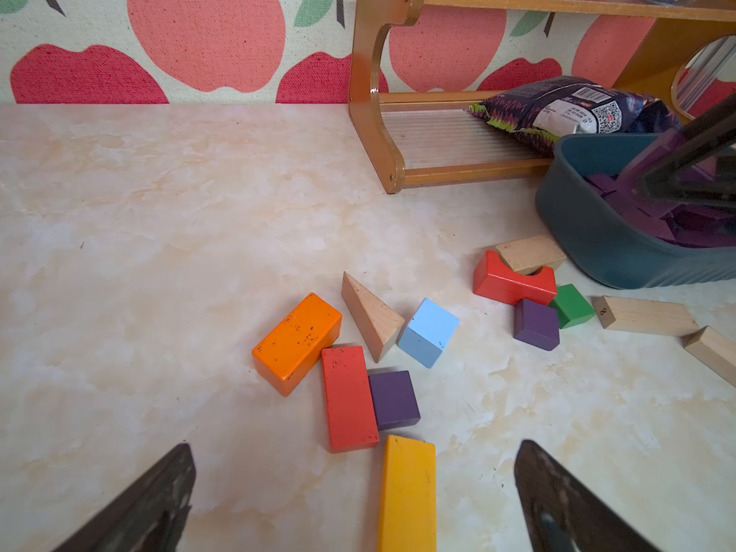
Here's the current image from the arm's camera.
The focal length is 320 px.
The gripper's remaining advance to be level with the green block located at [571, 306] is 16.3 cm.
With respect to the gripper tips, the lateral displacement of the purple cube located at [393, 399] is 2.8 cm to the right.
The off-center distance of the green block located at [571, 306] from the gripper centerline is 18.4 cm to the right.
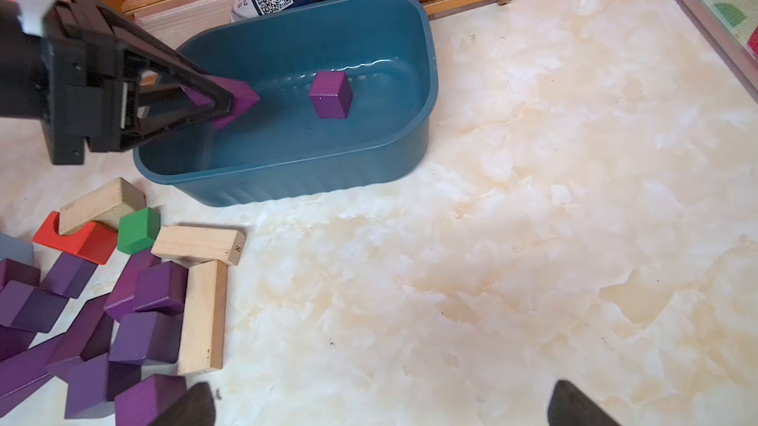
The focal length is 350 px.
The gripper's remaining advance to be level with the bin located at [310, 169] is 17.7 cm.
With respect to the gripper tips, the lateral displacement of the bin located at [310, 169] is 5.2 cm to the left.
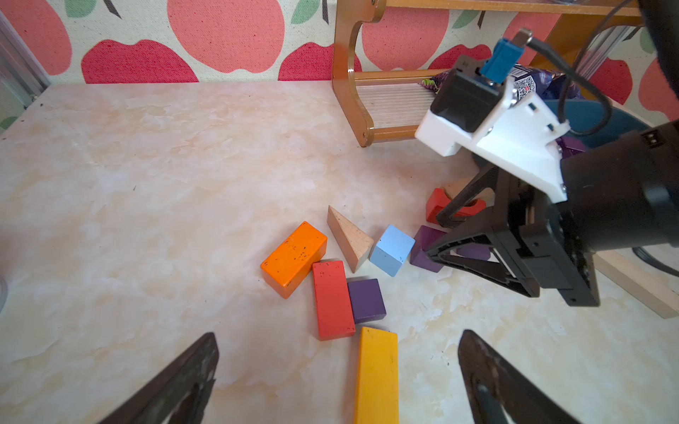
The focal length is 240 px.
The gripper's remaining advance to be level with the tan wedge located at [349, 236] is 12.9 cm.
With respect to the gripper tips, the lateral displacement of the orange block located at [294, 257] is 3.6 cm to the left.
